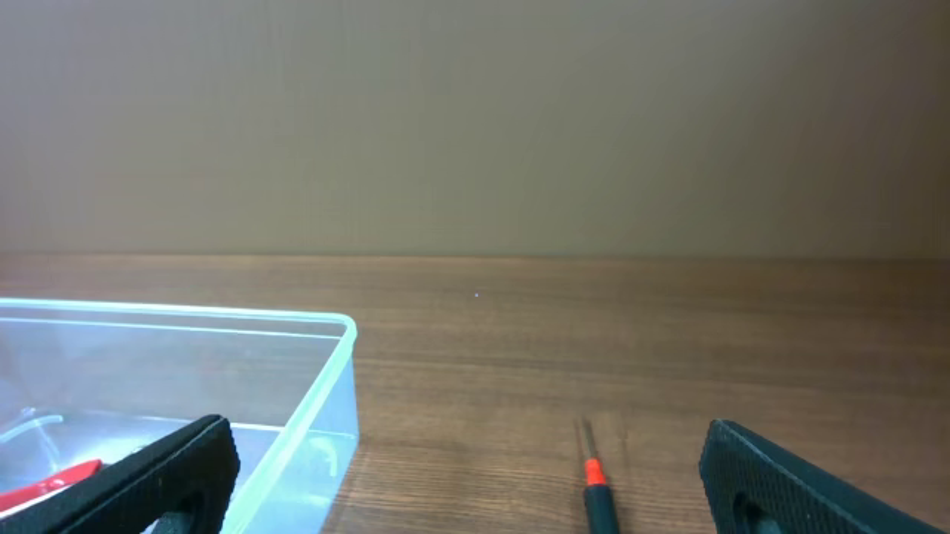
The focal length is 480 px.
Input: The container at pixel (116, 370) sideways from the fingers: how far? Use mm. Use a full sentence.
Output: The left/right gap between the gripper fingers and the container at pixel (116, 370) measures 270mm left.
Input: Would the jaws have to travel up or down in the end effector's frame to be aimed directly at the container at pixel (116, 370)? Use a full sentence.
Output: In the gripper frame, pointing straight at the container at pixel (116, 370) requires the gripper to move down.
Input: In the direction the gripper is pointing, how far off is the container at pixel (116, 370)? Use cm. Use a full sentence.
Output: The container at pixel (116, 370) lies ahead of the gripper tips, along the gripper axis, by 22.2cm.
